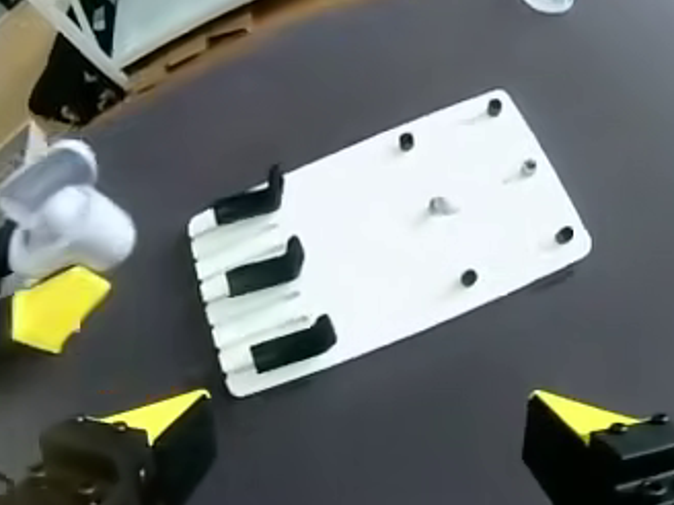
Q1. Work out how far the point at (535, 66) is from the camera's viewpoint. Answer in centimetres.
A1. 34.7

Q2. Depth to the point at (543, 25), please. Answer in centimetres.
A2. 35.8

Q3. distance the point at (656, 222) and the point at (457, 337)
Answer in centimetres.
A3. 19.4

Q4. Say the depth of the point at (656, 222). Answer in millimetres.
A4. 285

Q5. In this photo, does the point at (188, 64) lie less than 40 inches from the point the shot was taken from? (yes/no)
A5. no

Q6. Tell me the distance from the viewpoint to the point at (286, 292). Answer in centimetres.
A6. 33.5

